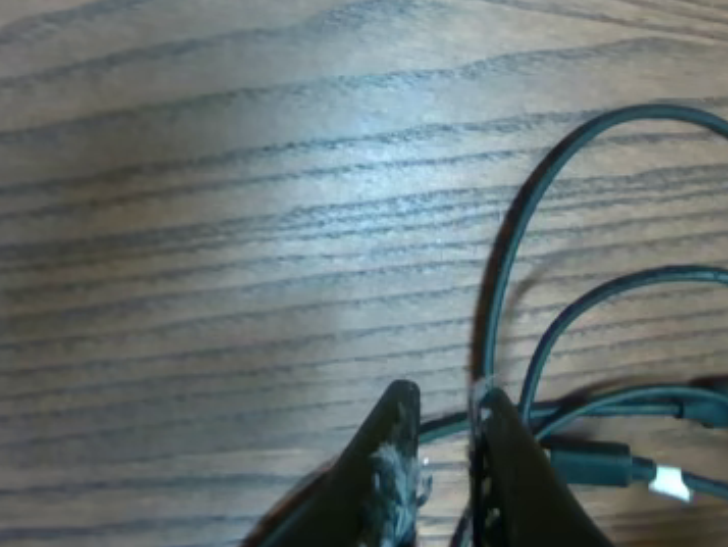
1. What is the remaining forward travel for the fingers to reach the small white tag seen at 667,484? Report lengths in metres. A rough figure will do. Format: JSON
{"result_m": 0.07}
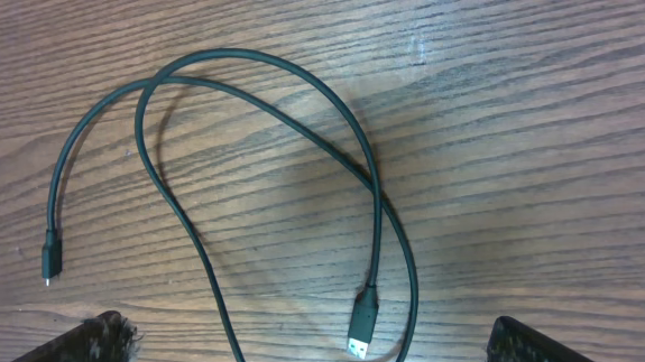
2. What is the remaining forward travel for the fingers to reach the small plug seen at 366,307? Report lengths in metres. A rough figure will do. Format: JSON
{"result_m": 0.10}
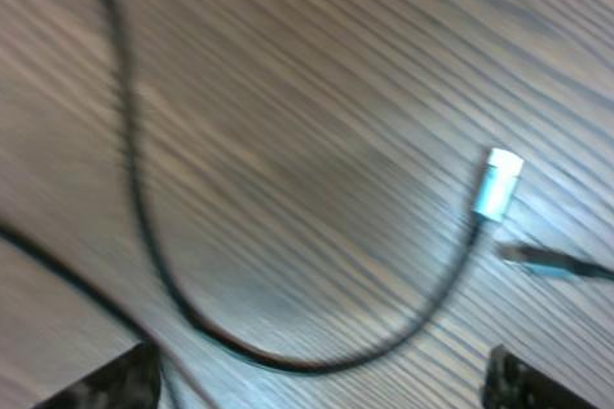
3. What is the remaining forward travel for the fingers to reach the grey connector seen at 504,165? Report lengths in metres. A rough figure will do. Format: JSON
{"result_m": 0.10}
